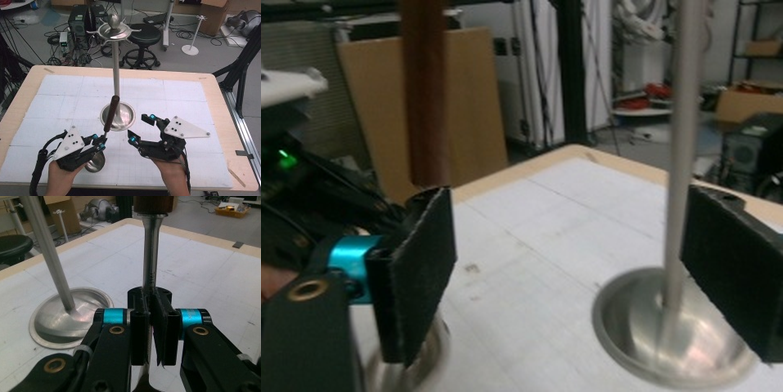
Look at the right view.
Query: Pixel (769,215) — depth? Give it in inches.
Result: 18.5
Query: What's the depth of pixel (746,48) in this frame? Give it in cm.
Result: 293.2
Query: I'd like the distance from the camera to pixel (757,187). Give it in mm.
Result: 1608
